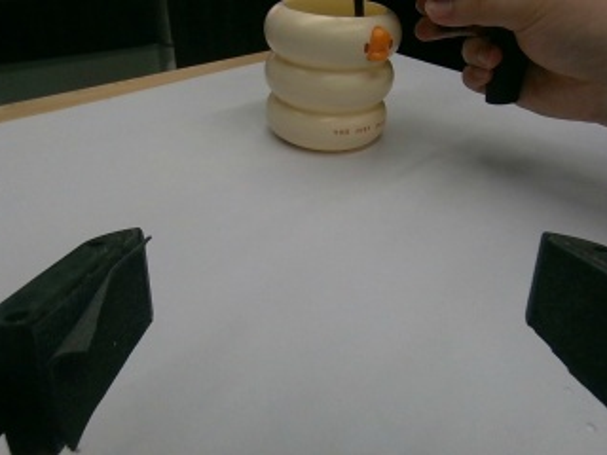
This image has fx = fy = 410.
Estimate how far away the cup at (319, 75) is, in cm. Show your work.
Real span ≈ 9.6 cm
Edge pixels: (266, 75), (393, 75)
Apparent span = 393 - 266 = 127 px
Depth = focal length × real span / apparent span = 410 × 9.6 / 127 = 31.0 cm
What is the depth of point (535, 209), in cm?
28.4
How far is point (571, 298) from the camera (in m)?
0.082
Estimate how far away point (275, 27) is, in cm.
28.9
